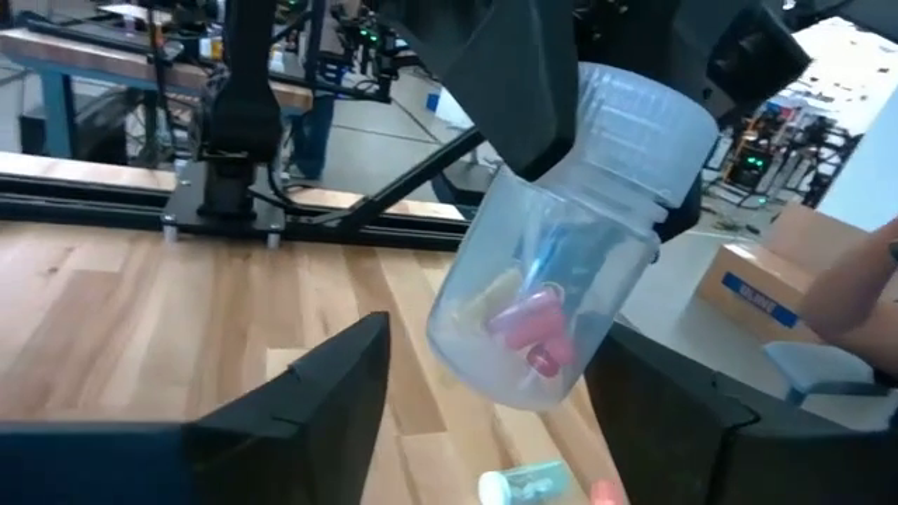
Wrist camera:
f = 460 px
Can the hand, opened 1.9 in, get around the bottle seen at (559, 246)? yes
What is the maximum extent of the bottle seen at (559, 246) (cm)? 6.6 cm
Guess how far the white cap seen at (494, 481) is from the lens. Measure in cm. 30.2 cm
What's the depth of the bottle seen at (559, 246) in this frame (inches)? 3.3 in
